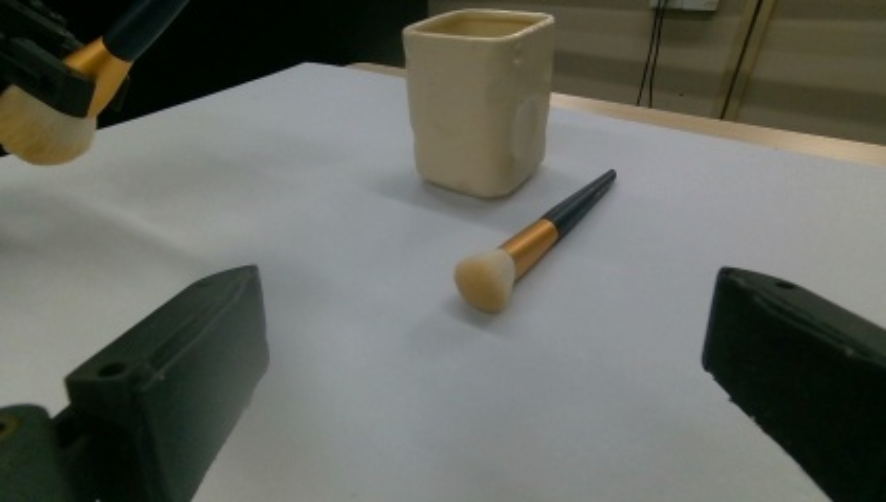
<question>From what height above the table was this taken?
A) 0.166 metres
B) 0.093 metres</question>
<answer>A) 0.166 metres</answer>
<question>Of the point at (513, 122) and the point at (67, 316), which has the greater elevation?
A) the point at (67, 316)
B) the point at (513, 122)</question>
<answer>B) the point at (513, 122)</answer>
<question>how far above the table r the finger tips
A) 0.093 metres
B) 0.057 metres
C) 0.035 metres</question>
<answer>A) 0.093 metres</answer>
